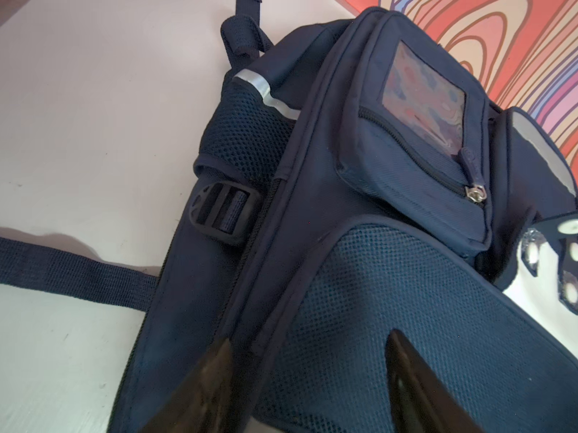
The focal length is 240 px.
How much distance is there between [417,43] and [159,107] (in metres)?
0.227

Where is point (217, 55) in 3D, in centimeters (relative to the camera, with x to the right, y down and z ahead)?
(-7.0, -14.8, 23.9)

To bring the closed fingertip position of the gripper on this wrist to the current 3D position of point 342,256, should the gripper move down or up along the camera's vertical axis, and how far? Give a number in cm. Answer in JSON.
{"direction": "up", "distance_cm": 3.3}

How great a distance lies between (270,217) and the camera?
12.2 cm

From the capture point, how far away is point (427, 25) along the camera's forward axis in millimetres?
324

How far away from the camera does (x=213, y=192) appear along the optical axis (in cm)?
15.0

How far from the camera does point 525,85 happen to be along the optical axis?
34.1 cm

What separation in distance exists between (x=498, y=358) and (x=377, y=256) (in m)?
0.098

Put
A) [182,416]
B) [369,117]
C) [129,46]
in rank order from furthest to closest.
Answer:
1. [129,46]
2. [369,117]
3. [182,416]

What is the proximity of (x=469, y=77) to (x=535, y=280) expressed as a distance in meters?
0.173

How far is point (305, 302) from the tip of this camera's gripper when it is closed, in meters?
0.017

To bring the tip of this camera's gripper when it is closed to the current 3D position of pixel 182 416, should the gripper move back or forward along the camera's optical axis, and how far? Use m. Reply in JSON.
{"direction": "back", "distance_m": 0.032}

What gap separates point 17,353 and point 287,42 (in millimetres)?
271

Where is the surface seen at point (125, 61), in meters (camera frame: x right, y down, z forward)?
(-0.138, -0.123, 0.210)

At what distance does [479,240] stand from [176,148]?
23.4 cm

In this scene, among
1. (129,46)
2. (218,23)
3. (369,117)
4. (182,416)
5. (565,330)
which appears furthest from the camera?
(218,23)

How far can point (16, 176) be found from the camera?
0.562ft

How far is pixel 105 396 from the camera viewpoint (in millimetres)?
162

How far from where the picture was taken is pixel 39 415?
0.151 metres

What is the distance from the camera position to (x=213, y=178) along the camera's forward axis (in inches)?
6.32

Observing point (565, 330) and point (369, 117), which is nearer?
point (369, 117)

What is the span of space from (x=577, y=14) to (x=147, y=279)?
0.518 metres

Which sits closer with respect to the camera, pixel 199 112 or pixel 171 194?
pixel 171 194

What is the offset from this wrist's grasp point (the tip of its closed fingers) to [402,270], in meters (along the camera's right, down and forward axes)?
(0.051, -0.025, 0.019)

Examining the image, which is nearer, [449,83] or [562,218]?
[562,218]

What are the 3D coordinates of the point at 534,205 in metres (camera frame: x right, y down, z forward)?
(0.198, -0.008, 0.185)

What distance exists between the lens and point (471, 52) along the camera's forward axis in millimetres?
332
